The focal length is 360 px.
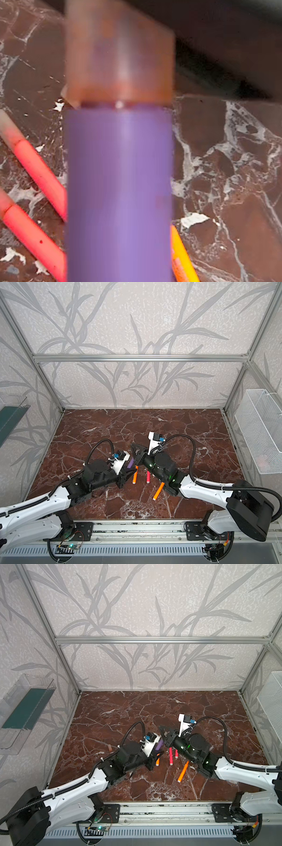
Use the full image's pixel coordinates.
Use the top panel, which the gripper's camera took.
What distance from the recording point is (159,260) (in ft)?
0.179

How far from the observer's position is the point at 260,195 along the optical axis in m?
0.363

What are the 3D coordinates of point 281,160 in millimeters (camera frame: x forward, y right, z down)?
(399, 148, 18)

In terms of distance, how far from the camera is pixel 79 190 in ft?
0.171

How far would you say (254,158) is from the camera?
1.279 feet

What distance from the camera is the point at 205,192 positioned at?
0.344 m

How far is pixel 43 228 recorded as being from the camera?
10.83 inches

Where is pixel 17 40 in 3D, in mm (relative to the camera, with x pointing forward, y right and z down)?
(376, -134, -102)

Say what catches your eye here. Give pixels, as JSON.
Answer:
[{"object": "pen cap", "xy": [118, 53]}, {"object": "purple pen", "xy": [118, 242]}]

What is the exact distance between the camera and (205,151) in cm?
37.3

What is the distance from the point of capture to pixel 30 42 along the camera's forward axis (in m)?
0.381
